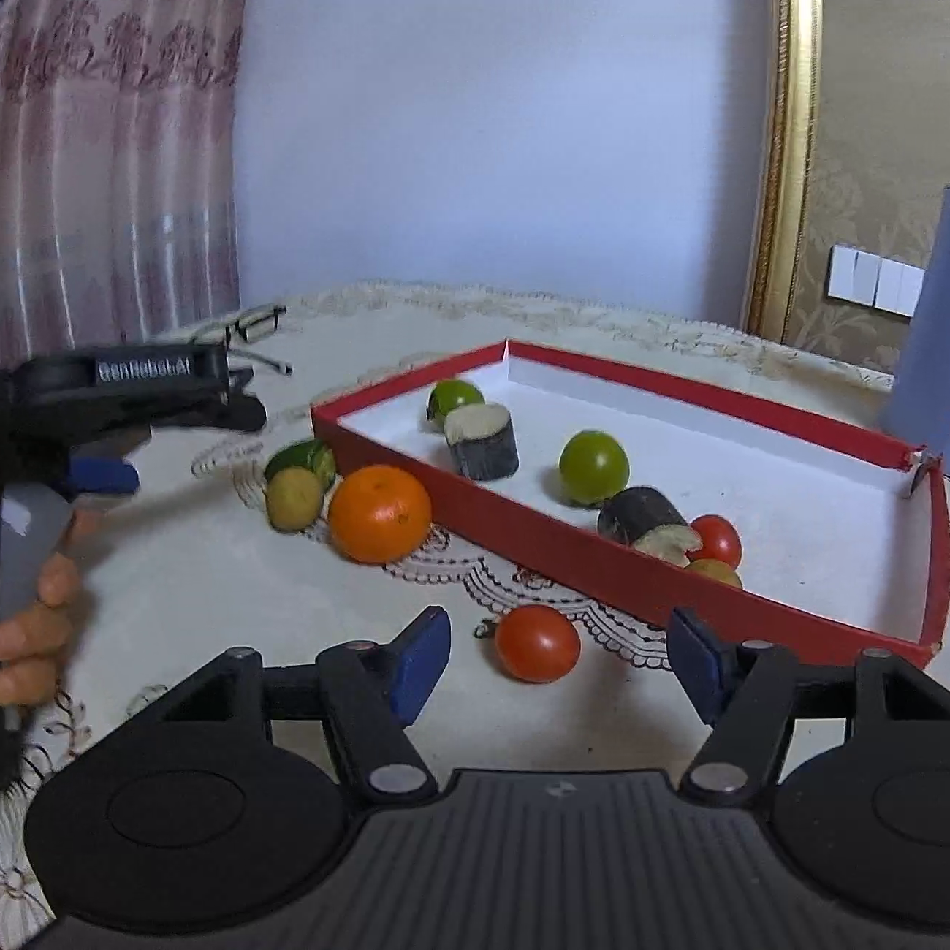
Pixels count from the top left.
If the yellowish small fruit @ (295, 489) and the red cherry tomato @ (538, 644) swapped places, which one would move leftward in the picture, the yellowish small fruit @ (295, 489) or the red cherry tomato @ (538, 644)?
The red cherry tomato
Which direction, right or left, should a viewer glance to move from the red cherry tomato @ (538, 644) over to the yellowish small fruit @ (295, 489) in this picture?
Left
